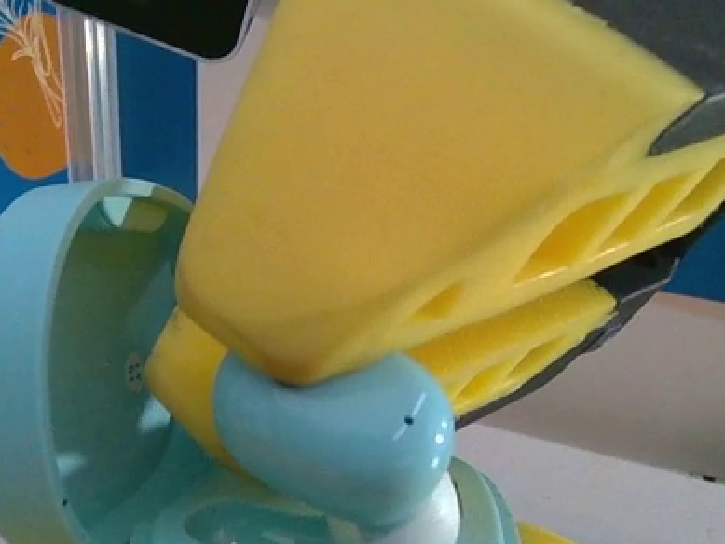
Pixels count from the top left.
closest between point column 642, row 395 and point column 125, row 345: Point column 125, row 345
distance camera to point column 161, row 282: 9 cm
point column 422, row 295 depth: 5 cm
nearer of point column 588, row 487 and point column 25, row 4: Point column 588, row 487
camera range to point column 71, row 466: 7 cm
dist point column 422, row 295 to point column 642, row 395: 68 cm
